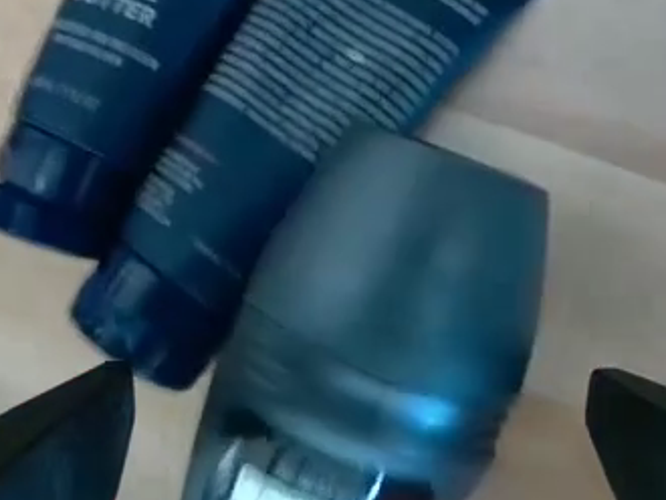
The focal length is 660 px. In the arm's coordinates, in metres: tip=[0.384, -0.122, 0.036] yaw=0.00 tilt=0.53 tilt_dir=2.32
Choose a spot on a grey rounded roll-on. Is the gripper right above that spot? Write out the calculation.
Grey rounded roll-on: at (390, 293)
Going straight down, the gripper lands at: (364, 392)
Offset right in the image: about 0.008 m
Offset up in the image: about 0.017 m
Image right, in the arm's axes = (cos(yaw), sin(yaw)) = (cos(0.00), sin(0.00)) = (1.000, 0.000)
Image up, in the arm's axes = (-sin(yaw), cos(yaw)) = (0.000, 1.000)
Move = offset right * image right + offset up * image up = 0.008 * (1.000, 0.000) + 0.017 * (0.000, 1.000) = (0.008, 0.017) m
Target = tip + move = (0.384, -0.122) + (0.008, 0.017) = (0.392, -0.105) m
Length of the move = sqrt(0.008^2 + 0.017^2) = 0.019 m
Lined up (within 0.02 m)? 0.019 < 0.02, so yes
